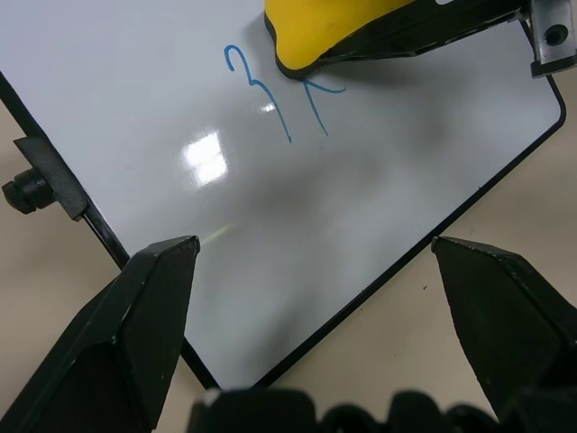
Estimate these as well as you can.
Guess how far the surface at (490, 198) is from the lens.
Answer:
203 mm.
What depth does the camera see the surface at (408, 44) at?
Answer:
136 mm.
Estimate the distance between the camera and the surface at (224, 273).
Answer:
147 mm.
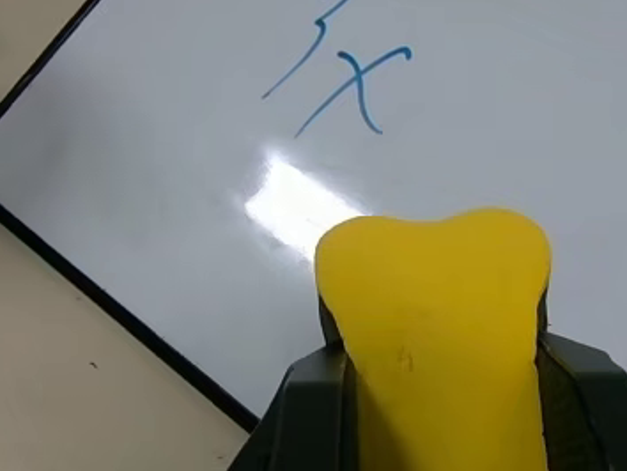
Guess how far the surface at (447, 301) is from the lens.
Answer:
97 mm.
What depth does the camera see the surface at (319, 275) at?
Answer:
102 mm.
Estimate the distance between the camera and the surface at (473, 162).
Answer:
200 mm.
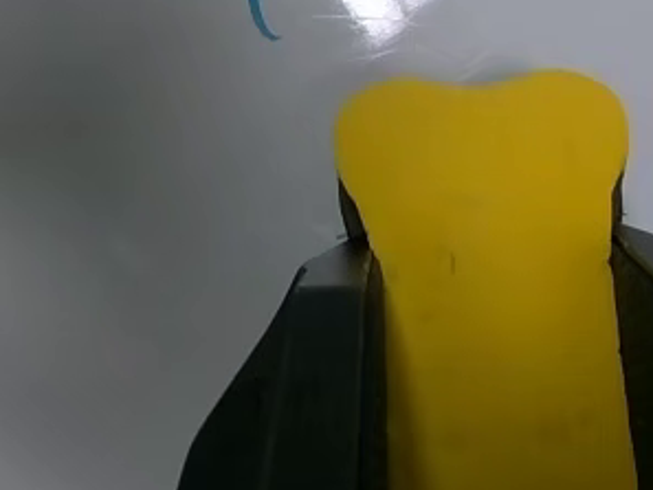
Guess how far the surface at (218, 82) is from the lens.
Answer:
127 mm.
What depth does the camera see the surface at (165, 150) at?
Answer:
127 mm.
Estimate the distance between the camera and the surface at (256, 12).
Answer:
126 mm.
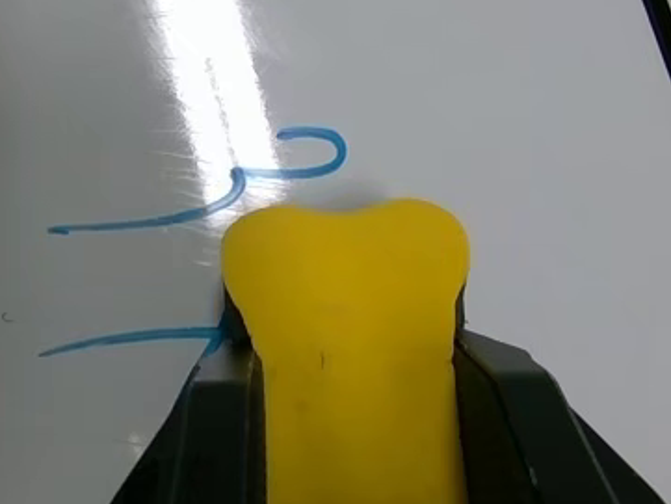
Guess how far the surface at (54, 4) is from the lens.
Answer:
128 mm.
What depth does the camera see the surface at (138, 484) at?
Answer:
68 mm.
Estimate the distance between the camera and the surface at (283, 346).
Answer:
91 mm.
